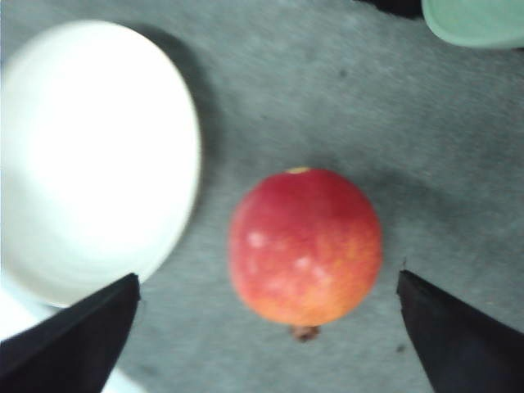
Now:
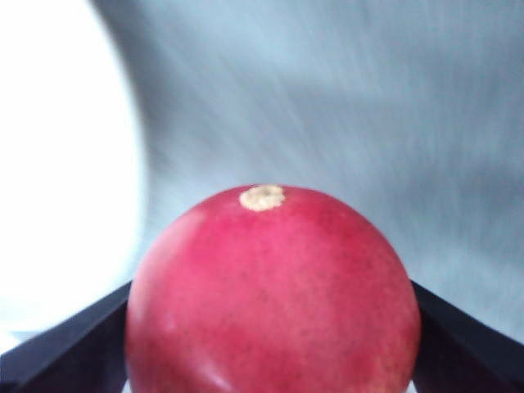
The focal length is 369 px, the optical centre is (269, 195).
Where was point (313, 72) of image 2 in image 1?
[298, 96]
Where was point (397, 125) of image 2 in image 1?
[357, 123]
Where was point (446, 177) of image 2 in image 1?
[397, 154]
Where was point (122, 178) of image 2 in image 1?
[170, 182]
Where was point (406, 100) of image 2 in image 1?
[361, 106]
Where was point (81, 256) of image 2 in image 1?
[136, 249]
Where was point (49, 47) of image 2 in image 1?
[126, 100]
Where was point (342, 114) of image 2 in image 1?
[320, 120]
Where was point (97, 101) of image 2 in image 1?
[155, 132]
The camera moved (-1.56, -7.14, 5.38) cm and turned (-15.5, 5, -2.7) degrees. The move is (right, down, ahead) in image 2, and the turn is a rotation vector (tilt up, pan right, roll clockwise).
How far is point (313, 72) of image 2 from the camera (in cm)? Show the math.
In image 1: (298, 96)
Lens distortion: small
With the camera's turn undone = (298, 96) rotated by (15.5, -5, 2.7) degrees = (275, -21)
Disparity in y = -21 - 72 = -93 px
Pixels from centre = -21 - 195 = -216 px
Depth = (focal length * move down - pixels from centre * move ahead) / disparity = (369 * (-7.14) - (-216) * 5.38) / (-93) = (-2634.66 - (-1162.08)) / (-93) = -1472.58 / (-93) = 15.8 cm
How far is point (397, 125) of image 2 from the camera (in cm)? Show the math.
In image 1: (357, 123)
Lens distortion: small
With the camera's turn undone = (357, 123) rotated by (15.5, -5, 2.7) degrees = (336, 17)
Disparity in y = 17 - 125 = -108 px
Pixels from centre = 17 - 195 = -178 px
Depth = (focal length * move down - pixels from centre * move ahead) / disparity = (369 * (-7.14) - (-178) * 5.38) / (-108) = (-2634.66 - (-957.64)) / (-108) = -1677.02 / (-108) = 15.5 cm
